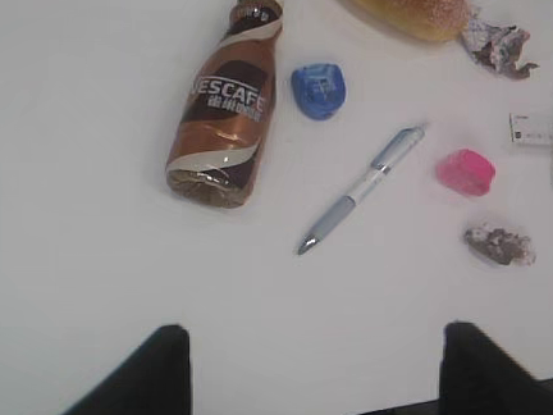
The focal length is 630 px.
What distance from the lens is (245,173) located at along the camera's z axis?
0.394 m

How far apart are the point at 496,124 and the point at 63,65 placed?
33.1 cm

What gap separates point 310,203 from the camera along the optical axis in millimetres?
455

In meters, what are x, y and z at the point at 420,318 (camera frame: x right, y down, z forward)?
(0.104, 0.080, 0.453)

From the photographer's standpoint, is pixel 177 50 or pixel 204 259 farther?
pixel 177 50

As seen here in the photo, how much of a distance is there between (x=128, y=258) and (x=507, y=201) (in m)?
0.290

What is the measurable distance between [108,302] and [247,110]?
15.2 cm

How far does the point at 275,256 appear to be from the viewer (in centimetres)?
44.0

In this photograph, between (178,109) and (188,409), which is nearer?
(188,409)

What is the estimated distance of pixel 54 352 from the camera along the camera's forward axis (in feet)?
1.301

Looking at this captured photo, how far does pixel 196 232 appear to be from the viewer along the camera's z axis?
43.2cm

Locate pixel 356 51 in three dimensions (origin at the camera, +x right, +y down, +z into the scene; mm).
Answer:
(63, -123, 493)

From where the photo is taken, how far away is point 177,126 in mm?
447

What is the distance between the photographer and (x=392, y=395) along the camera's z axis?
0.435 metres

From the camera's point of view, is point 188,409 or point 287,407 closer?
point 188,409

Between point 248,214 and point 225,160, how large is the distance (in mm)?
66

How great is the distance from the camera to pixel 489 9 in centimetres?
53.0

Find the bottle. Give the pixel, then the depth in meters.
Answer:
(224, 112), 0.395 meters
